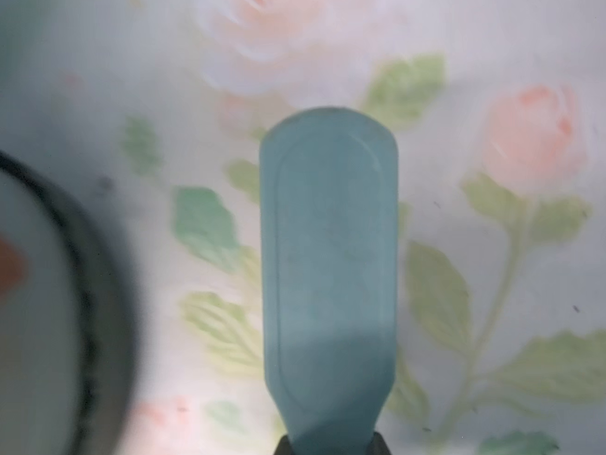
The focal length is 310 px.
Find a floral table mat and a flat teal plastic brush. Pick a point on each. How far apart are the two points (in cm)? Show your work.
Floral table mat: at (547, 99), depth ≈ 15.0 cm
Flat teal plastic brush: at (328, 248), depth ≈ 7.4 cm
Difference across the image ≈ 12.8 cm
Depth difference = 15.0 − 7.4 = 7.6 cm
Distance = √(difference across the image² + depth difference²) = √(12.8² + 7.6²) = 14.9 cm
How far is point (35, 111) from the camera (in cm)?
20.6
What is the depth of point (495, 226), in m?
0.149
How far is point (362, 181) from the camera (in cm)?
7.4
